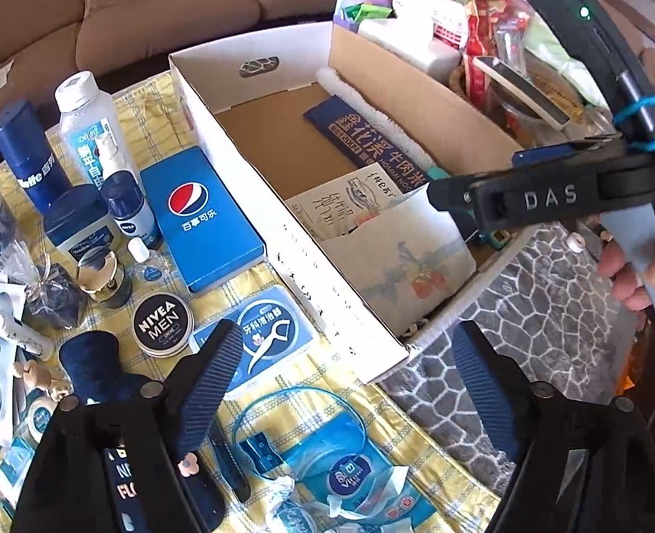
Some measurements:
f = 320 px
The actual distance between the plastic bag at (344, 477) and point (248, 505) is close to 7.9 centimeters.
Straight-line distance, point (177, 33) to the Nivea tin at (163, 322): 94.2 centimeters.
The estimated depth of the cardboard box at (349, 306) from the camera is 18.7 centimeters.
